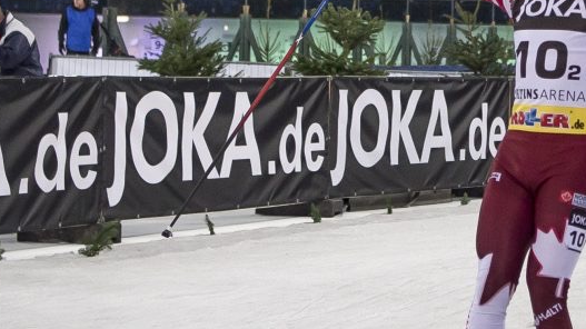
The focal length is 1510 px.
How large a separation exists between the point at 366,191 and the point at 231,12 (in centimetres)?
1120

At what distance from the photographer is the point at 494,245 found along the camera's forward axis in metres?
5.58

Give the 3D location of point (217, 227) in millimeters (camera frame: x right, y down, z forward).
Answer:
(-650, 543, 13100)

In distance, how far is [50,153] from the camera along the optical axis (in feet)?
37.2

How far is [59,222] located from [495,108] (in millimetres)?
5964

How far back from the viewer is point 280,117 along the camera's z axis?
43.8 feet

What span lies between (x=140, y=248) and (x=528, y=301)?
10.9 feet

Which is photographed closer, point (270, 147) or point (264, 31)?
point (270, 147)

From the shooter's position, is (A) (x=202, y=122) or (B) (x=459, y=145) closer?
(A) (x=202, y=122)

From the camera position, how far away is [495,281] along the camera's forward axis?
555 centimetres

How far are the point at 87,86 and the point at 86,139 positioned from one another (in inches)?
16.0

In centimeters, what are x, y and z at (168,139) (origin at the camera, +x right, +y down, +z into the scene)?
(-100, -20, 1224)

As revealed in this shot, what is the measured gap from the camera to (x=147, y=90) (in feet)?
39.5

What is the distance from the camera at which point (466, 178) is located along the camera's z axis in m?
15.6

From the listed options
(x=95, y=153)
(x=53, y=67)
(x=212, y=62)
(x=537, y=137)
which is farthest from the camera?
(x=53, y=67)

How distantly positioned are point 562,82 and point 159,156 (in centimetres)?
689

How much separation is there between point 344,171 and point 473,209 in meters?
1.55

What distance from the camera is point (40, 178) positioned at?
11.3 metres

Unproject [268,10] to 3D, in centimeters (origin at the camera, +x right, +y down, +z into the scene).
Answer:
(-41, -257, 2526)

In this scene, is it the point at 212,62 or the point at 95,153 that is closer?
the point at 95,153

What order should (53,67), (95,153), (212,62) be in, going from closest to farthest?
(95,153) < (212,62) < (53,67)

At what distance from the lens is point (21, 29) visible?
516 inches

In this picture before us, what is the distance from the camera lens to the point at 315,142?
1371cm
